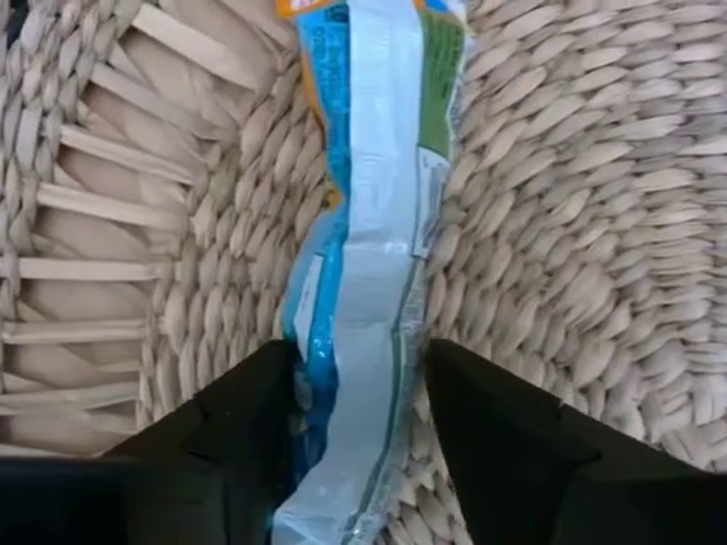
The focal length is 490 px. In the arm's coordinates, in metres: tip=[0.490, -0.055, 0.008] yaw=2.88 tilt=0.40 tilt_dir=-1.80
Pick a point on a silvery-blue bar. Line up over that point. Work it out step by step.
Silvery-blue bar: pixel (365, 227)
Going straight down, the gripper lands at: (346, 363)
Gap right in the picture ≈ 0.002 m
Gap up in the picture ≈ 0.026 m
Picture right, in the arm's axes = (cos(yaw), sin(yaw)) = (cos(2.88), sin(2.88)) = (-0.966, 0.259)
Picture up, in the arm's axes = (-sin(yaw), cos(yaw)) = (-0.259, -0.966)
Move = gap right × picture right + gap up × picture up = 0.002 × (-0.966, 0.259) + 0.026 × (-0.259, -0.966) = (-0.009, -0.025) m
Goal = tip + move = (0.490, -0.055) + (-0.009, -0.025) = (0.481, -0.080) m
Length of the move = √((-0.009)² + (-0.025)²) = 0.027 m
Lined up already (within 0.02 m)? 0.027 ≥ 0.02, so no
